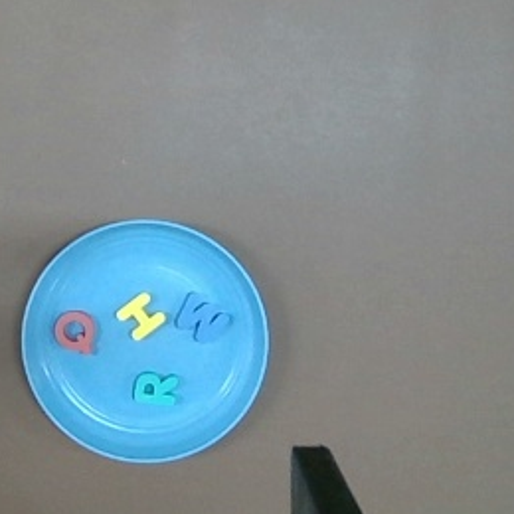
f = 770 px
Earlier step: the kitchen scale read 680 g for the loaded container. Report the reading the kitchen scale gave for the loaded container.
The kitchen scale read 680 g.

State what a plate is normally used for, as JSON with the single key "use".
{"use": "holding or serving food"}

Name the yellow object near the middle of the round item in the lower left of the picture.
It is a yellow letter H.

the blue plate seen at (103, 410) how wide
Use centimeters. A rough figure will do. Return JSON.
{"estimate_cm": 20}

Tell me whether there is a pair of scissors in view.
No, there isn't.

